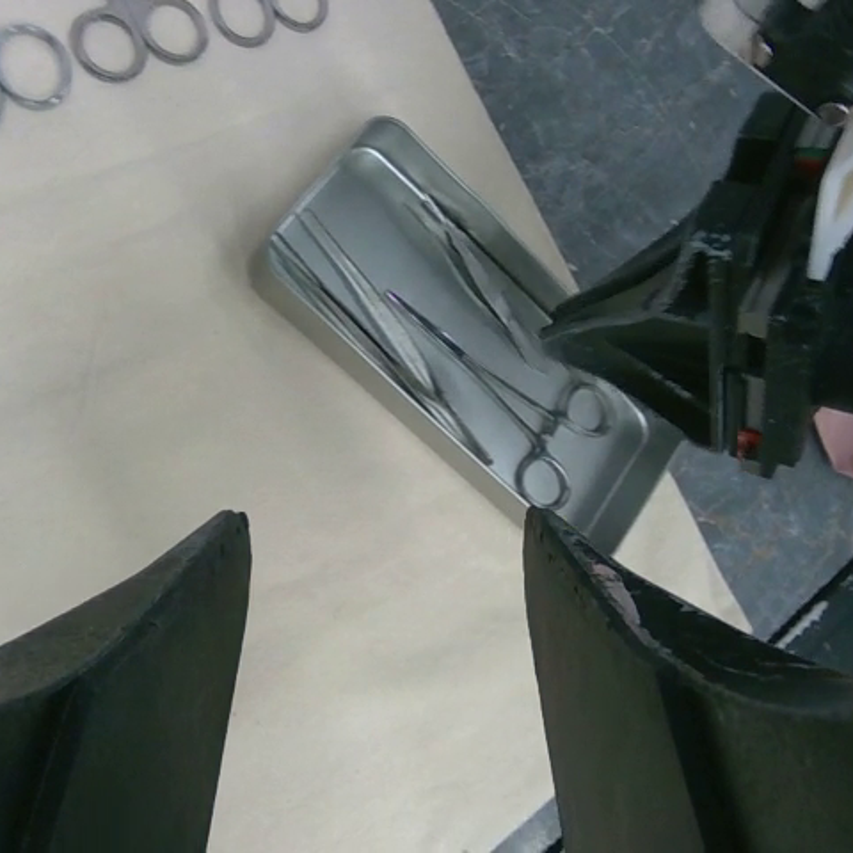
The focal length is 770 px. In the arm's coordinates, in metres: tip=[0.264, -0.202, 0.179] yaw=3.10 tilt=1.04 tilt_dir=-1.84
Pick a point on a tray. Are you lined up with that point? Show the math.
Tray: at (352, 239)
Going straight down, the gripper lands at: (233, 523)
Offset right in the image ≈ 0.048 m
Offset up in the image ≈ 0.121 m
Image right, in the arm's axes = (cos(yaw), sin(yaw)) = (cos(3.10), sin(3.10)) = (-0.999, 0.042)
Image up, in the arm's axes = (-sin(yaw), cos(yaw)) = (-0.042, -0.999)
Move = offset right * image right + offset up * image up = 0.048 * (-0.999, 0.042) + 0.121 * (-0.042, -0.999) = (-0.053, -0.119) m
Target = tip + move = (0.264, -0.202) + (-0.053, -0.119) = (0.211, -0.321) m
Distance to move = sqrt((-0.053)^2 + (-0.119)^2) = 0.130 m
Lined up (within 0.02 m)? 0.130 >= 0.02, so no
